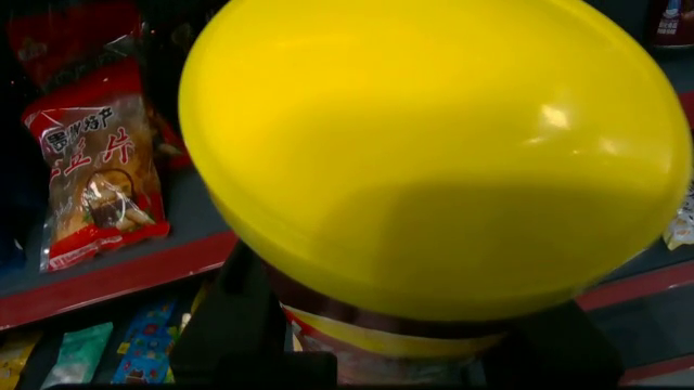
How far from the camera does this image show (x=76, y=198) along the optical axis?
434 millimetres

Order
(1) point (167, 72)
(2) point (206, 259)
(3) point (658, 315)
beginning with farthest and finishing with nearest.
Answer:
(3) point (658, 315), (1) point (167, 72), (2) point (206, 259)

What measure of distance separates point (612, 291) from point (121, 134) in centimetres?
84.1

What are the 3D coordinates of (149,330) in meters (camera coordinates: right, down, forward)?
(-0.471, 0.304, 0.824)

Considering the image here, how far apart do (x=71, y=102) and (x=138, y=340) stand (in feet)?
1.91

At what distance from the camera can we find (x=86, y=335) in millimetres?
868

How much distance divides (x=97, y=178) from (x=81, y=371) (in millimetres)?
629

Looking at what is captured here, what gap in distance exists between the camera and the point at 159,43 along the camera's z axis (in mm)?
535

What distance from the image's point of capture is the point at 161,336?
31.88 inches

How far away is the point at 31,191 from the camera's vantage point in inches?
22.90

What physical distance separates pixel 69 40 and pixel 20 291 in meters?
0.35

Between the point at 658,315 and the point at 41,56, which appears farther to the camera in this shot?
the point at 658,315

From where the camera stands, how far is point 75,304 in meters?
0.43

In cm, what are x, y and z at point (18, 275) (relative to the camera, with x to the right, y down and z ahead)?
(-44.3, 9.9, 46.9)

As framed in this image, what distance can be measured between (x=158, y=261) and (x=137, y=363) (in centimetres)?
52.8

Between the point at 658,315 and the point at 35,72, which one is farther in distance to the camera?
the point at 658,315

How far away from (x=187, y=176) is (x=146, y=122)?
0.295 feet

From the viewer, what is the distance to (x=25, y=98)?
1.795 ft

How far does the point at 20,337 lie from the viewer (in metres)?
0.90

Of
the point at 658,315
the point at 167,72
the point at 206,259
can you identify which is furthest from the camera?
the point at 658,315

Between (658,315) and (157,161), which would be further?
(658,315)

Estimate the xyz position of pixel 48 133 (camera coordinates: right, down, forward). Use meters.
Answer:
(-0.407, -0.092, 0.472)

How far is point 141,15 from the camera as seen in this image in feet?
1.69
